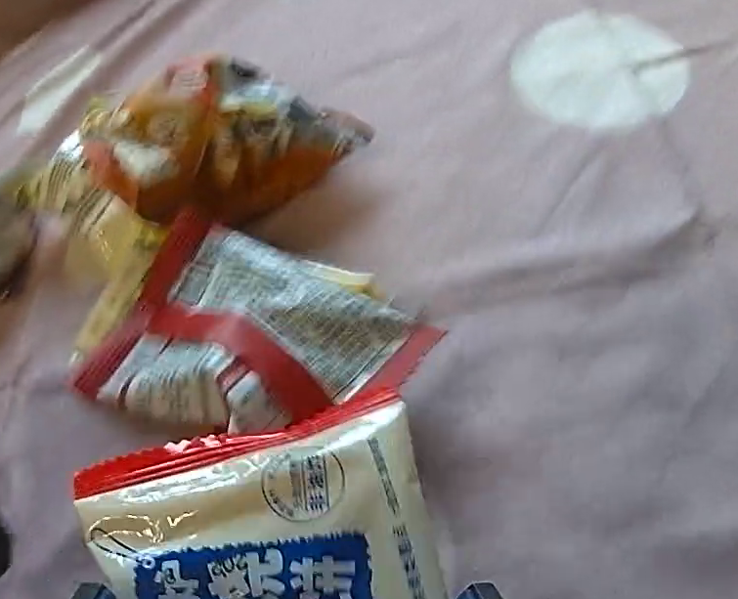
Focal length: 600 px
Operator: What's the distance from my viewpoint to the spot at pixel column 672, row 294? Roughly is fine.
Robot: roughly 15 centimetres
Operator: So how far away from us is the spot at pixel column 64, row 494 in this picture? Roughly is fine.
Robot: roughly 18 centimetres
Operator: Which one is deeper in the image, the spot at pixel column 426, row 49 or the spot at pixel column 376, row 474?
Robot: the spot at pixel column 426, row 49
Operator: Depth reading at the spot at pixel column 240, row 284? Roughly is fine.
Robot: roughly 15 centimetres
Operator: At what distance from the camera does the spot at pixel column 236, row 384 appear? Roughly is fine.
Robot: roughly 13 centimetres
Operator: Tell me the distance from the viewpoint to the spot at pixel column 566, row 170. Roughly is fine.
Robot: roughly 18 centimetres
